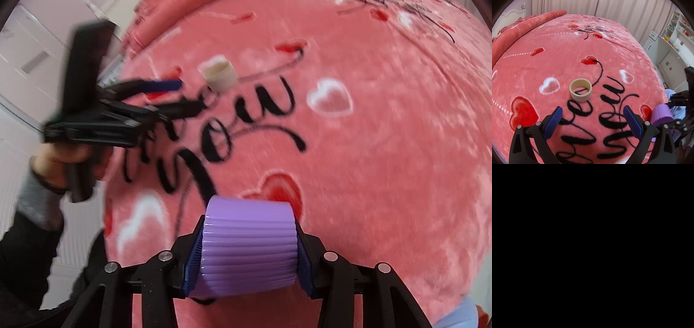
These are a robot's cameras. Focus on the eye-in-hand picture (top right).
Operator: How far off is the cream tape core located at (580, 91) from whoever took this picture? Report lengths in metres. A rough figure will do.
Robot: Around 0.16 metres
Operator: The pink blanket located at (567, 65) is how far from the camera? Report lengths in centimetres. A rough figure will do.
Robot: Around 19 centimetres
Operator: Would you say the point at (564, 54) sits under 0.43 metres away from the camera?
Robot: Yes
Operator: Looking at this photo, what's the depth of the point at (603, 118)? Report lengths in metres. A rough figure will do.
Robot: Around 0.14 metres
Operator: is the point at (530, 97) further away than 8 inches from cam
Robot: No
